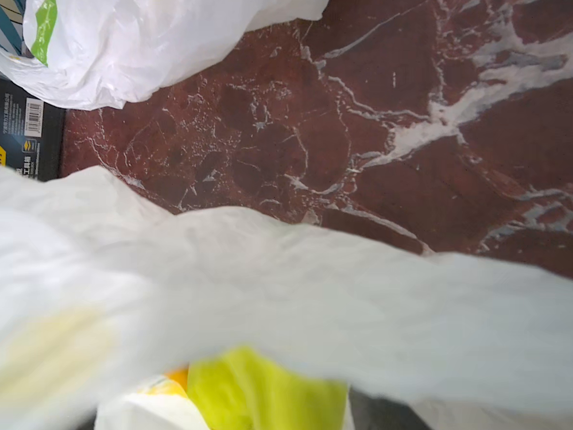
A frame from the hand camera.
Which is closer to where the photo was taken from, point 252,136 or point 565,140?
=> point 565,140
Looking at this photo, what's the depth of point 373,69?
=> approx. 20.9 cm
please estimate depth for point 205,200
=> approx. 27.3 cm
